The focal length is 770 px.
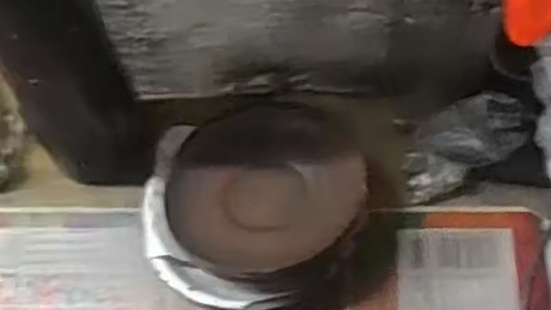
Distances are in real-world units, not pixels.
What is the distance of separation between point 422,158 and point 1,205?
26.4 cm

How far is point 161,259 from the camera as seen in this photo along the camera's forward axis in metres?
0.466

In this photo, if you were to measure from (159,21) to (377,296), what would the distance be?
217 mm

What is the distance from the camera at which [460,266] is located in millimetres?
454

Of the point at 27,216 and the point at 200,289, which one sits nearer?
the point at 200,289

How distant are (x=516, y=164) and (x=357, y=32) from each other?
132 millimetres

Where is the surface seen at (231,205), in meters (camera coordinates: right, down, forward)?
(-0.025, 0.029, 0.454)

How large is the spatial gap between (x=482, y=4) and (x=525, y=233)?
0.144 meters

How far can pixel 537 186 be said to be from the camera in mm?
467

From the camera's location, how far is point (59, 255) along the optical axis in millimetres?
490

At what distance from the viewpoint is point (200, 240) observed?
0.442 metres

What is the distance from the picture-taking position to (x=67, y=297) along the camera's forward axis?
475 mm

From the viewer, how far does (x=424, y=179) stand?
0.480 meters

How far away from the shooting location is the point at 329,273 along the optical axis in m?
0.458

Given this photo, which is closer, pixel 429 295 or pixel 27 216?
pixel 429 295

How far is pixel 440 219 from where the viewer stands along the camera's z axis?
47.6 cm

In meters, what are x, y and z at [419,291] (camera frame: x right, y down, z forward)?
(0.086, 0.082, 0.451)

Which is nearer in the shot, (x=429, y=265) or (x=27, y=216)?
(x=429, y=265)

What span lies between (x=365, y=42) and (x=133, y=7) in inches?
5.68

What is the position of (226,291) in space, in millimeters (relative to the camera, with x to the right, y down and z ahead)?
(-28, 80, 456)

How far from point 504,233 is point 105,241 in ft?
0.805
